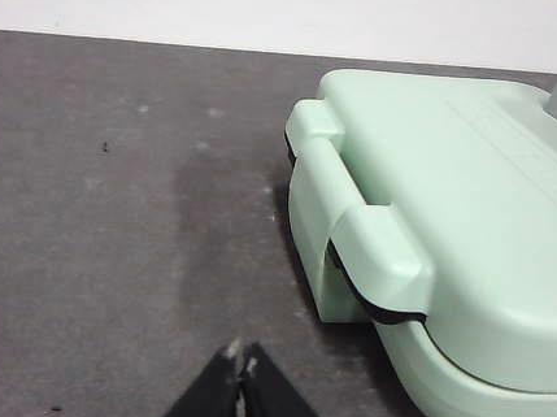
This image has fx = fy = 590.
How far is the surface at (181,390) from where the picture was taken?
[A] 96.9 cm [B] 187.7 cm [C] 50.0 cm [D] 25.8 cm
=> [D] 25.8 cm
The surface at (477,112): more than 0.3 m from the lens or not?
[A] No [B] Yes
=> [B] Yes
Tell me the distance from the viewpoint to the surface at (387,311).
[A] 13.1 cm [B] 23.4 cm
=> [B] 23.4 cm
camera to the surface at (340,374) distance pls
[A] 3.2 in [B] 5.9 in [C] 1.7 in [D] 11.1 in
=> [D] 11.1 in
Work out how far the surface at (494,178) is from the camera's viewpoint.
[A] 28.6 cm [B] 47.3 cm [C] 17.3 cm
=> [A] 28.6 cm
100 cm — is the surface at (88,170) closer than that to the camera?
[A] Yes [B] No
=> [A] Yes
